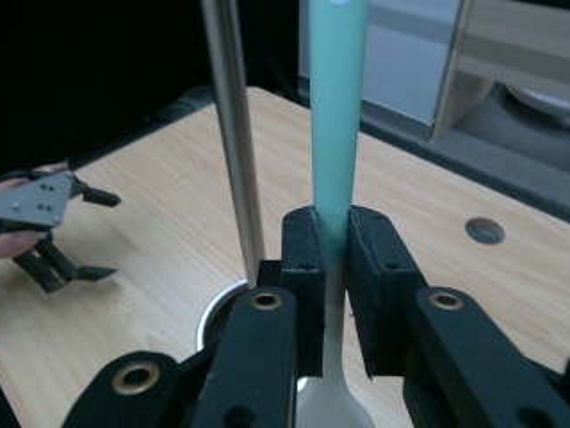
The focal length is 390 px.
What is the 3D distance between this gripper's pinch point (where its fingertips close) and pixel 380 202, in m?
0.46

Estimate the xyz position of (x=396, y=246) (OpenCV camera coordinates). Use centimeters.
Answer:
(2.4, 0.7, 8.4)

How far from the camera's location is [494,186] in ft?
4.69

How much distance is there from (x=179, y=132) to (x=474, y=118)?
154.2 cm

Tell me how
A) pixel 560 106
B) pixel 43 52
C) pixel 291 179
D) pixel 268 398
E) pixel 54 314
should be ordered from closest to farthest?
pixel 268 398, pixel 54 314, pixel 291 179, pixel 43 52, pixel 560 106

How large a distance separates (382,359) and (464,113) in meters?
1.94

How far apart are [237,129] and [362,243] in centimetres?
16.4

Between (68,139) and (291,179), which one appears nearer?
(291,179)

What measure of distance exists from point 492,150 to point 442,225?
1.29 m

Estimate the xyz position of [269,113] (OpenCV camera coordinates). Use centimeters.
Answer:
(-2.8, -19.2, 73.9)

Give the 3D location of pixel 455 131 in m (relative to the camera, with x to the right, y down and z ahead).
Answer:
(0.760, -0.370, 1.698)

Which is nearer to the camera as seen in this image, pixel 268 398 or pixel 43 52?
pixel 268 398

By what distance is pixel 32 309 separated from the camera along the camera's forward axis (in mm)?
452

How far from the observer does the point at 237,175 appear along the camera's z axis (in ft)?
0.84

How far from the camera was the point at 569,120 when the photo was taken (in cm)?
170.7

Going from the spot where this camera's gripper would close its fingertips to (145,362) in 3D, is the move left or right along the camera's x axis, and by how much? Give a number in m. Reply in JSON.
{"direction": "left", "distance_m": 0.034}

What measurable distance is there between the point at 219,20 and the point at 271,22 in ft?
5.58

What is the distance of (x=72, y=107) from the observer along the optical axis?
5.238 ft

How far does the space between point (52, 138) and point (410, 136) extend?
4.927 ft

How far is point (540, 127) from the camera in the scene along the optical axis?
1688mm

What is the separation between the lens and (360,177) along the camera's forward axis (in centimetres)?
59.2

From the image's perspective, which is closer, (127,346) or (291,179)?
(127,346)

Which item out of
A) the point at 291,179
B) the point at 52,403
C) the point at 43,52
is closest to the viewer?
the point at 52,403

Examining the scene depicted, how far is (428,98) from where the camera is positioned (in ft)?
5.22

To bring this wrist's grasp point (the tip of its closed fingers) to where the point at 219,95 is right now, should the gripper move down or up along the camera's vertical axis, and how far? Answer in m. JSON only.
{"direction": "up", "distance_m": 0.074}

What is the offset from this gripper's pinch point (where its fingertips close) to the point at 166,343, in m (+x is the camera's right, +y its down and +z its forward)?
(-0.138, 0.130, 0.301)

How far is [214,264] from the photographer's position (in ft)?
1.59
